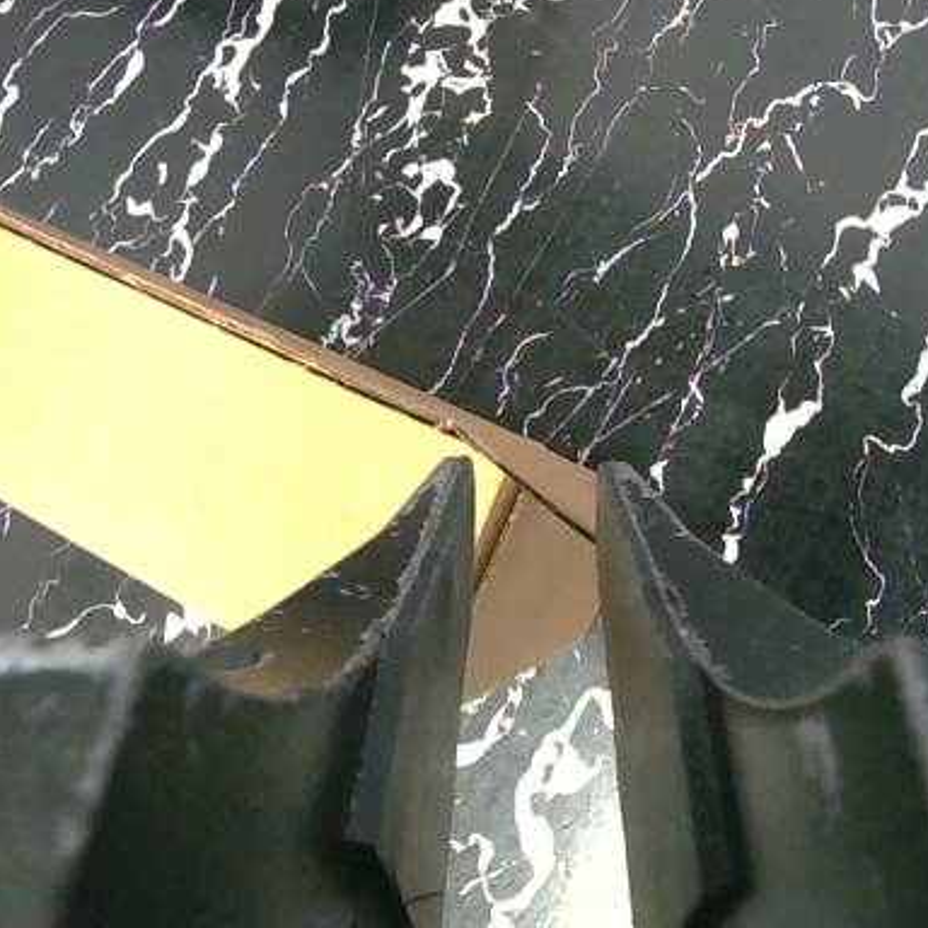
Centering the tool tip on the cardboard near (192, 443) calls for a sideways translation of 7.8 centimeters left.
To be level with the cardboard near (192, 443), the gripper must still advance 4.3 centimeters.
